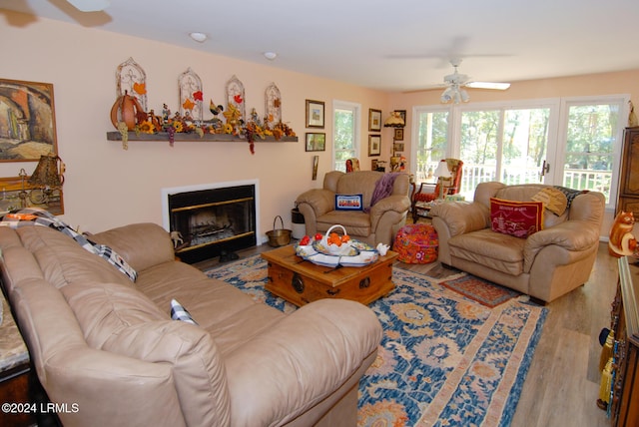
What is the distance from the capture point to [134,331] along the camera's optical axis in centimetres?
91

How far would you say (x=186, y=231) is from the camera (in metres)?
4.09

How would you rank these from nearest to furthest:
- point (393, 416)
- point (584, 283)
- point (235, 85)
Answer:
point (393, 416)
point (584, 283)
point (235, 85)

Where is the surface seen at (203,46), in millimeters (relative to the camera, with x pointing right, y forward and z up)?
(-1192, 3707, 1714)

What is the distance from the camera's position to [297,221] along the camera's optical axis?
16.5 feet

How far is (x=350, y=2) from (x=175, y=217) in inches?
108

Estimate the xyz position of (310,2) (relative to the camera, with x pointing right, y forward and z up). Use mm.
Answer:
(-67, 2545, 1486)

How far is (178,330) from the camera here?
2.88ft

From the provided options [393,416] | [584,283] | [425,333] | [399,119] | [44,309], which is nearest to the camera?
[44,309]

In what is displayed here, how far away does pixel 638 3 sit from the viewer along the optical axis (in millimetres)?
2508

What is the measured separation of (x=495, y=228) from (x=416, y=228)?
33.1 inches

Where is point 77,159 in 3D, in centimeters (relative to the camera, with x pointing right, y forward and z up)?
(-210, 313, 47)

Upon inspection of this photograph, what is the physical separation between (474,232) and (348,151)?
10.2 feet

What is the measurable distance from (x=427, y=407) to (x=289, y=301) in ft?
4.58

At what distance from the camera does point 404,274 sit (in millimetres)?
3713

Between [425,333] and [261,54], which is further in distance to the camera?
[261,54]

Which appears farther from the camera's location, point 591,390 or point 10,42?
point 10,42

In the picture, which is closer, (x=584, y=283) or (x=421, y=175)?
(x=584, y=283)

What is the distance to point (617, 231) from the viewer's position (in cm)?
438

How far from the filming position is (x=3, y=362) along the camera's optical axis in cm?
87

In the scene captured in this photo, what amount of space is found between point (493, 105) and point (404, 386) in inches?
206

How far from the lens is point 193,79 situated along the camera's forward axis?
3.88 metres

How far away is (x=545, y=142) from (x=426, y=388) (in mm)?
4908
